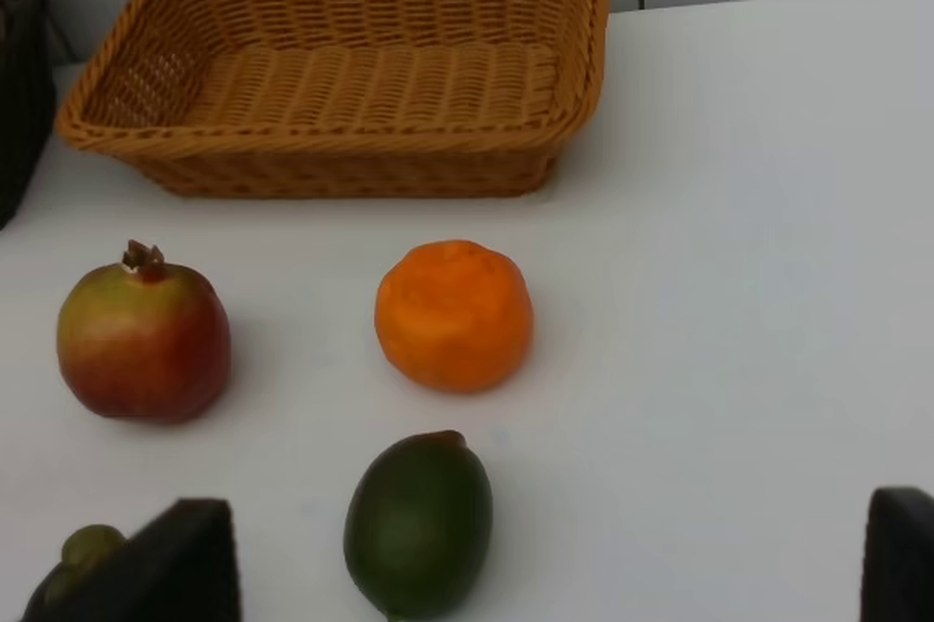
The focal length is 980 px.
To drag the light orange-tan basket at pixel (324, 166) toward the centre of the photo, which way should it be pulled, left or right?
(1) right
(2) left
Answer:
1
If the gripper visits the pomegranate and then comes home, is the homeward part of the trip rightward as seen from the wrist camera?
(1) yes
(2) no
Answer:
1
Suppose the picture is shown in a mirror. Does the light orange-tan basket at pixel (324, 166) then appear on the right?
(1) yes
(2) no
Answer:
1
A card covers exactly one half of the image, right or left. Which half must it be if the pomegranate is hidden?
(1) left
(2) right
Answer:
1
